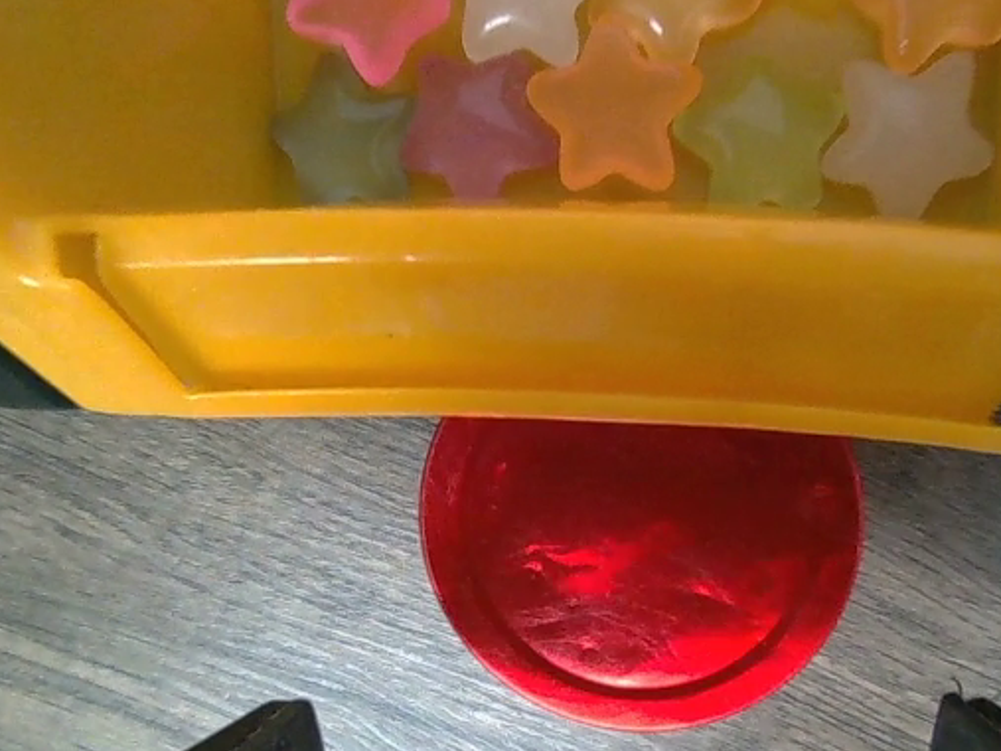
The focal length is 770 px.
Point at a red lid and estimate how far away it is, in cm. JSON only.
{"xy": [644, 576], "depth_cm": 11.0}
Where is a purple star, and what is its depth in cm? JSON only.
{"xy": [478, 131], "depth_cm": 10.4}
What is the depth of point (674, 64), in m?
0.101
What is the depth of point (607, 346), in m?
0.079
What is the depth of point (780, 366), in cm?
7.9
